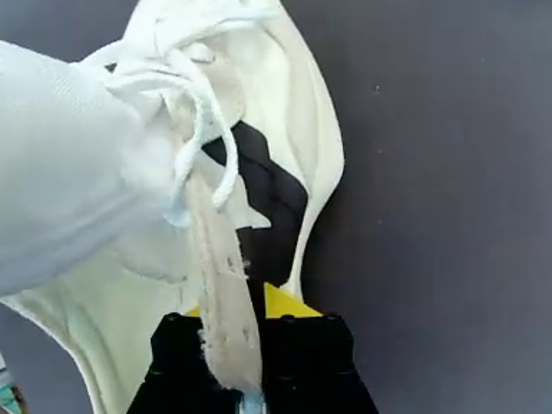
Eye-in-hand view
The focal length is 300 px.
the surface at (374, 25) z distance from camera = 16.6 cm
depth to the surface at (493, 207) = 16.0 cm
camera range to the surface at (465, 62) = 15.8 cm
